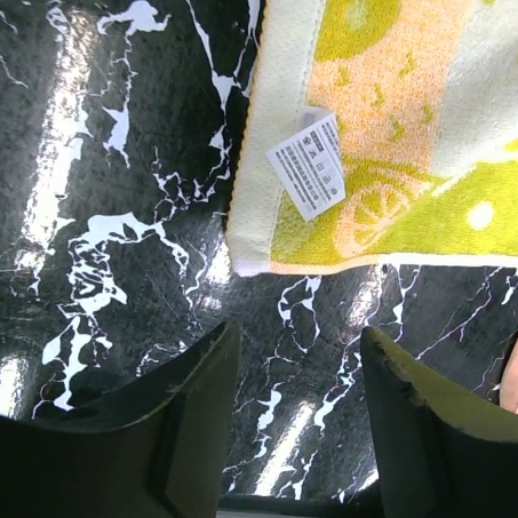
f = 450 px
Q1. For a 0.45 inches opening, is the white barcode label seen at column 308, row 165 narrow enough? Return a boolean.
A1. false

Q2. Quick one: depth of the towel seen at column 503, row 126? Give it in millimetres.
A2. 183

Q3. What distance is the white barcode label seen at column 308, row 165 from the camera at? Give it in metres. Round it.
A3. 0.18

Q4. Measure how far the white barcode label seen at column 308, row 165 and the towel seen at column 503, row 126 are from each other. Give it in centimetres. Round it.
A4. 8

